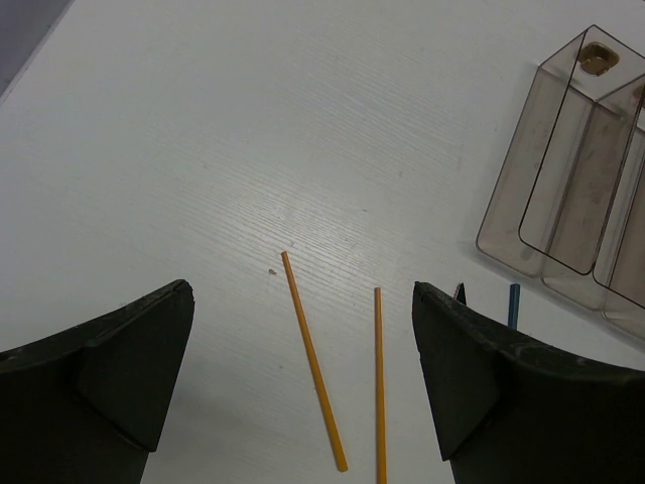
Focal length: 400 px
How far does the spot at 598,227 lie from the point of view of this shot in cm? No need to be exact. Spell it out.
Answer: forty-two centimetres
Is the spot at 92,270 further back in the scene than the spot at 92,445? (Y/N)
Answer: Y
Tell me which of the spot at 471,260 and the spot at 328,428 sits nearer to the lens.
Answer: the spot at 328,428
Need the camera-distance difference: the spot at 114,371 minus the spot at 612,382. Report lengths in cm. No need to be exact. Spell it out.
Answer: four centimetres
